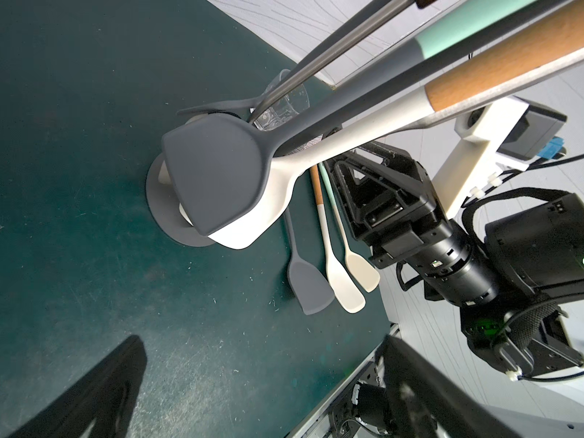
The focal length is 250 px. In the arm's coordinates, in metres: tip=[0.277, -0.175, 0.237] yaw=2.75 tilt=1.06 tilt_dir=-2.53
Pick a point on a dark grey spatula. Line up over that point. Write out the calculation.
Dark grey spatula: at (309, 285)
Spot straight below the gripper: (108, 326)
Error right in the image: about 0.301 m
Error up in the image: about 0.054 m
Image right, in the arm's axes = (cos(yaw), sin(yaw)) = (cos(2.75), sin(2.75)) = (-0.924, 0.382)
Image up, in the arm's axes = (-sin(yaw), cos(yaw)) = (-0.382, -0.924)
Move = error right * image right + error up * image up = 0.301 * (-0.924, 0.382) + 0.054 * (-0.382, -0.924) = (-0.299, 0.065) m
Goal = tip + move = (0.277, -0.175) + (-0.299, 0.065) = (-0.022, -0.110) m
Distance to move = sqrt((-0.299)^2 + 0.065^2) = 0.306 m
Already lined up (within 0.02 m)? 0.306 >= 0.02, so no
